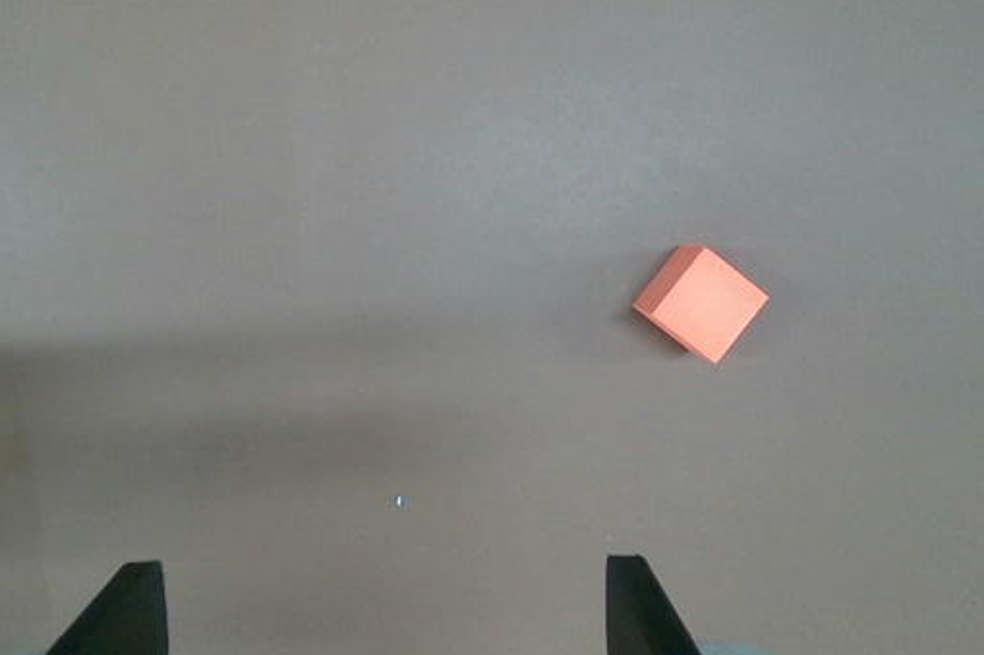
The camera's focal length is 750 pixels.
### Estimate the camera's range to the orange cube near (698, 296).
528 mm.

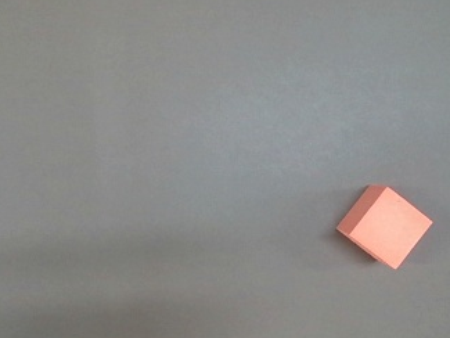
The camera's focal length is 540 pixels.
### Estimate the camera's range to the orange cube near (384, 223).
532 mm.

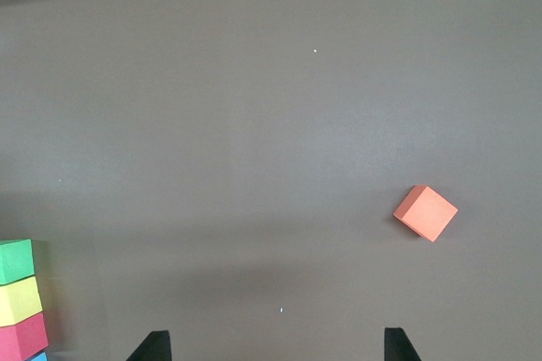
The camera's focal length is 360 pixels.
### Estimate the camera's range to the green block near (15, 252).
579 mm.

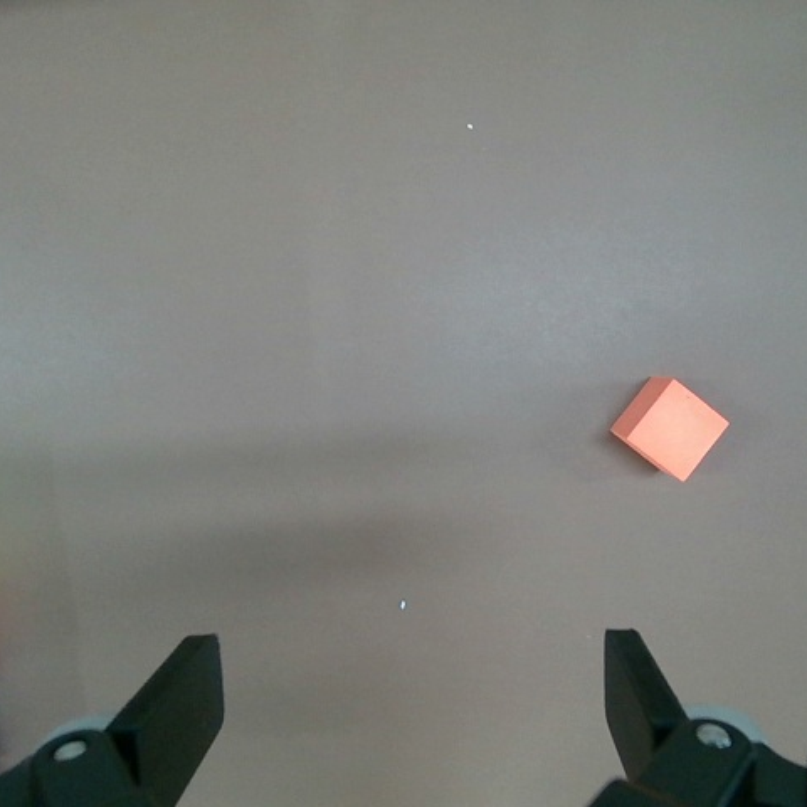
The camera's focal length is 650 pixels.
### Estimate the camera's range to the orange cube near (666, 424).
520 mm.

